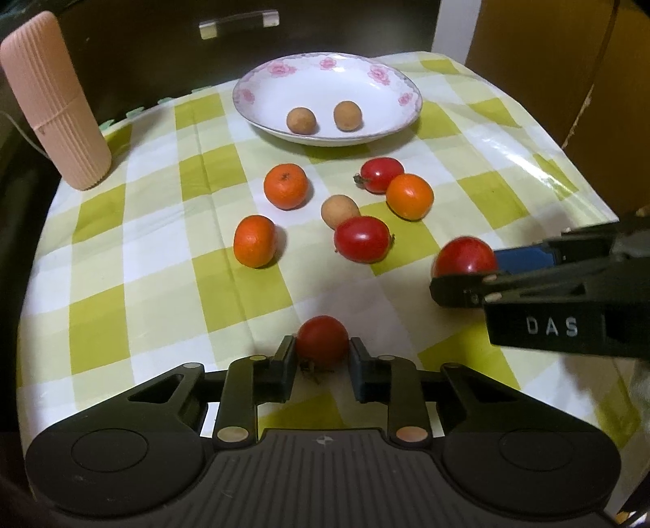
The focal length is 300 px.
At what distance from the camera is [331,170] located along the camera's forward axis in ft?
0.804

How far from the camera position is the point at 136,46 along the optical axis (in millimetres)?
227

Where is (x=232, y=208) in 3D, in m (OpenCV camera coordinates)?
(-0.070, -0.052, 0.222)

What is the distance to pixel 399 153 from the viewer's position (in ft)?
0.846

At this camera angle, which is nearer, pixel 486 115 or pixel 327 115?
pixel 327 115

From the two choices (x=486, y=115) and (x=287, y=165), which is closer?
(x=287, y=165)

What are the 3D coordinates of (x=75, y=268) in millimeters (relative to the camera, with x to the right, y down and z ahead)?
(-203, -6, 188)

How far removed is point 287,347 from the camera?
0.133 meters

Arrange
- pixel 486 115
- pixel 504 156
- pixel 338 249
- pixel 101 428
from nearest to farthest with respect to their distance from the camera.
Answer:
pixel 101 428, pixel 338 249, pixel 504 156, pixel 486 115

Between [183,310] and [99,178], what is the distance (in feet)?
0.611

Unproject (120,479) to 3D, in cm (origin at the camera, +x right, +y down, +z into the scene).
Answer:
(-4.0, 4.0, 4.0)

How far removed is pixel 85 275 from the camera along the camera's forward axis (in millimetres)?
186

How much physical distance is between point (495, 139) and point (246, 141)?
25.7cm

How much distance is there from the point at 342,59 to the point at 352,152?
15.3 centimetres

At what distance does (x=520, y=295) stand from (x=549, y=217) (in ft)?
0.661

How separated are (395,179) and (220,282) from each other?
14.1 centimetres

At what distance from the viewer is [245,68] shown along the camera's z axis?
313mm

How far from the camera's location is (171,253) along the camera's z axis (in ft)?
0.658

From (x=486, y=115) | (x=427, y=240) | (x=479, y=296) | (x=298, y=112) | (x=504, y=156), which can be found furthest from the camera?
(x=486, y=115)

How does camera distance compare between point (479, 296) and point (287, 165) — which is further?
point (287, 165)

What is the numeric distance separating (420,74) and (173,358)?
0.417m

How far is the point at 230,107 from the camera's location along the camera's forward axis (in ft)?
0.949

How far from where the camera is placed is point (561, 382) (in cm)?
16.0
